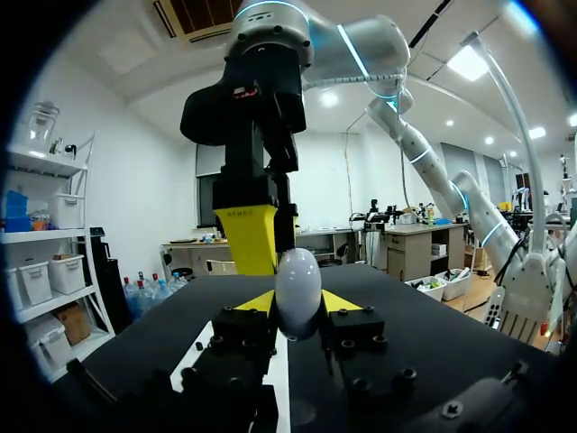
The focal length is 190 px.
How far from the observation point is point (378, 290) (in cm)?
43.2

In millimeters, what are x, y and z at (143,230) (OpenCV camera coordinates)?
(-1967, 129, 1849)

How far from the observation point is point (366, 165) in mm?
3069

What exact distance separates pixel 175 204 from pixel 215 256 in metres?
1.113

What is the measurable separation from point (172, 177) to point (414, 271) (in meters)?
3.558

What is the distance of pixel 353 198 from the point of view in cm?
304.0

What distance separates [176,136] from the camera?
96.72 inches

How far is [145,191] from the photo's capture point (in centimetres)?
190.3

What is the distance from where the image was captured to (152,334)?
0.238 m

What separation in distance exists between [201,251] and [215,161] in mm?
1552

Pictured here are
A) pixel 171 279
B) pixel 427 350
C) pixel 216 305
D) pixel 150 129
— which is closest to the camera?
pixel 427 350

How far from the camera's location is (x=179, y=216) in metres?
2.811

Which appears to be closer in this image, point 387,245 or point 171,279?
point 171,279

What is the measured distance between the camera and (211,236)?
2.345 meters

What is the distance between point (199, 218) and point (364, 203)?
2.831m

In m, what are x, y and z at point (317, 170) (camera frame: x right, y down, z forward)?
(0.335, -0.805, 3.013)

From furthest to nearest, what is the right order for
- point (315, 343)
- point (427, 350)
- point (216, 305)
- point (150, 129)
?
point (150, 129), point (216, 305), point (315, 343), point (427, 350)

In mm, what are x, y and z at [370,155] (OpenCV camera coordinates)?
(1250, -1098, 2922)

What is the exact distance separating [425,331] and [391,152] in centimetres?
336.8

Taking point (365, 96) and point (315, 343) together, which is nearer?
point (315, 343)

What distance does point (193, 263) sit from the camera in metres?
2.784

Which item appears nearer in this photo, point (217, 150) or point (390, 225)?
point (390, 225)

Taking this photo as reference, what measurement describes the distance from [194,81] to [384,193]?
10.280 ft
